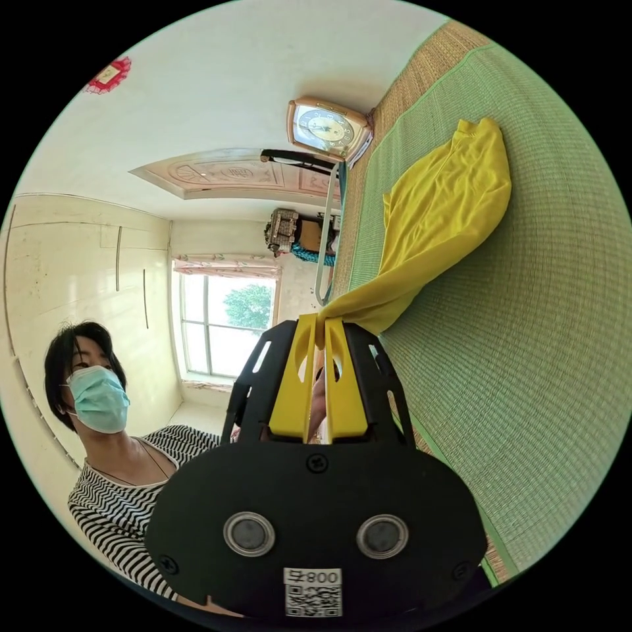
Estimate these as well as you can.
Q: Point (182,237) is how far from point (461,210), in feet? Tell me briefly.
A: Roughly 13.5 feet in a straight line.
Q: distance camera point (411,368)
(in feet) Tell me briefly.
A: 1.1 feet from the camera.
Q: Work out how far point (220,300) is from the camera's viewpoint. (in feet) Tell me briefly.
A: I'd estimate 11.3 feet.
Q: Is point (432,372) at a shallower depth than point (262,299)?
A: yes
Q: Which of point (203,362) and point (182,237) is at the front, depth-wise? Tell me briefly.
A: That's point (182,237).
